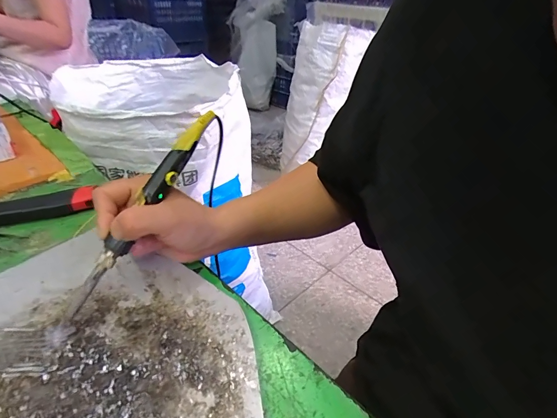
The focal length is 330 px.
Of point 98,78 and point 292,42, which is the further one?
point 292,42

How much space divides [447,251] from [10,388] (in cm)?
30.7

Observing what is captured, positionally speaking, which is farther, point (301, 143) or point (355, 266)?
point (301, 143)

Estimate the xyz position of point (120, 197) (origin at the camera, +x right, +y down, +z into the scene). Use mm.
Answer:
(-131, -9, 276)

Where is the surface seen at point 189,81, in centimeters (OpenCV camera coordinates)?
(-20.7, -29.5, 77.1)

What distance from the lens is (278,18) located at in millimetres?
2527

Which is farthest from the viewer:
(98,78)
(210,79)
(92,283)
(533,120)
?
(210,79)

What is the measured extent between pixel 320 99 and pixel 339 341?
3.198 ft

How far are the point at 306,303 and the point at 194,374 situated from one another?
0.967 metres

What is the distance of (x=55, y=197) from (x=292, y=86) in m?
1.294

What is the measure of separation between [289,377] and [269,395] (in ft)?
0.060

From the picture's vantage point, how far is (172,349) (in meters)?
0.242

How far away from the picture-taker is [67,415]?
0.205 metres

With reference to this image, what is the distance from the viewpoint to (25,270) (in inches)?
11.92

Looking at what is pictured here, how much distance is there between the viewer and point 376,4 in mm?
1460

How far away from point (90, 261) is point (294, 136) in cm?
130.0

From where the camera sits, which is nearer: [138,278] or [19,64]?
[138,278]

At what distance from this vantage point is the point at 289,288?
4.010 ft

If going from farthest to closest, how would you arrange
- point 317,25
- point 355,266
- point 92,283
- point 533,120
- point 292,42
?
point 292,42, point 317,25, point 355,266, point 92,283, point 533,120

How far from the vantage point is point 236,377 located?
8.98 inches

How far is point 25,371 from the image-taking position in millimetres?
225

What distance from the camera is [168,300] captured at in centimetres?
27.9

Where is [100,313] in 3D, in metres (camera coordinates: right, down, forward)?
(-0.142, 0.083, 0.267)
